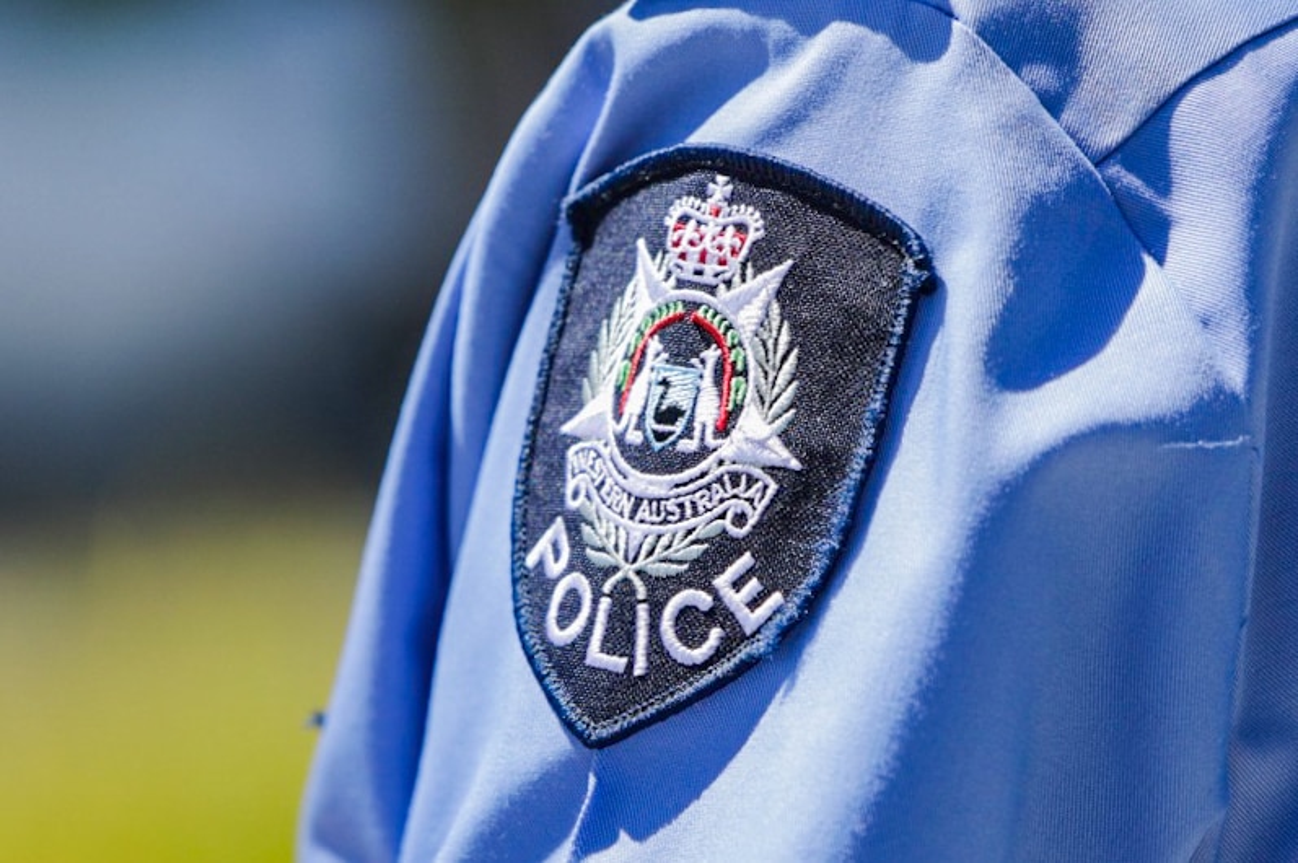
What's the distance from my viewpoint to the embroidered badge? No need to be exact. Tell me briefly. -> That's 14 inches.
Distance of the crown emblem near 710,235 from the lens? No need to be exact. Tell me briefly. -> 14 inches from the camera.
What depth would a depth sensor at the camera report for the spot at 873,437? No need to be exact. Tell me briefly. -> It's about 14 inches away.
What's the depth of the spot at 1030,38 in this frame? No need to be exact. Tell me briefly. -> The depth is 14 inches.
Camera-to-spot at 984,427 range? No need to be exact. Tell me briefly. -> 13 inches or so.
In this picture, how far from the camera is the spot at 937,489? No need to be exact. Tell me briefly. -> Close to 13 inches.
